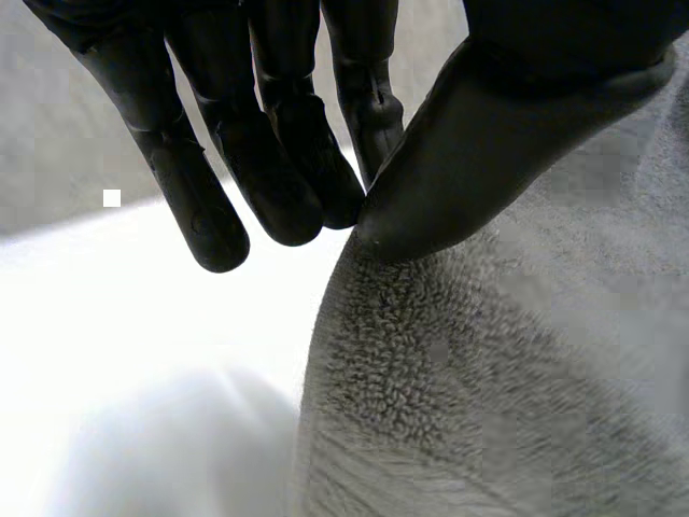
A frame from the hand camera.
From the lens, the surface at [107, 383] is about 33 cm away.
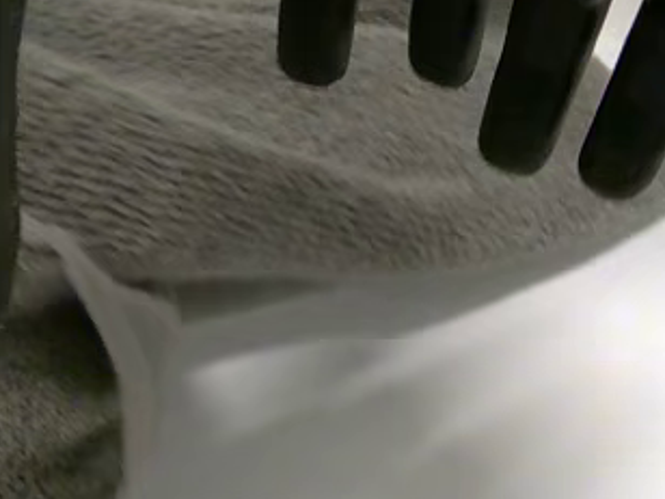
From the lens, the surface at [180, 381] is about 33 cm away.
